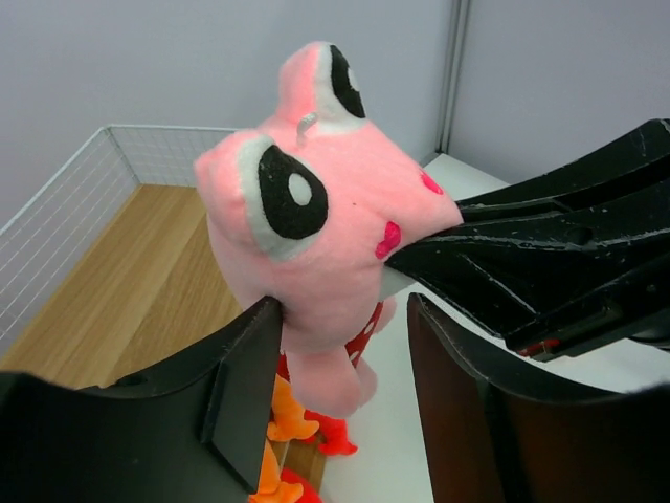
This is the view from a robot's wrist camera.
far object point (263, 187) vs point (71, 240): Point (71, 240)
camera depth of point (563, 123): 34.1in
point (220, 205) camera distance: 4.4in
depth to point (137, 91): 19.8in
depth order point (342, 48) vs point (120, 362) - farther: Point (342, 48)
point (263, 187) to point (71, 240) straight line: 13.2in
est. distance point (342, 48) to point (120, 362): 24.3in
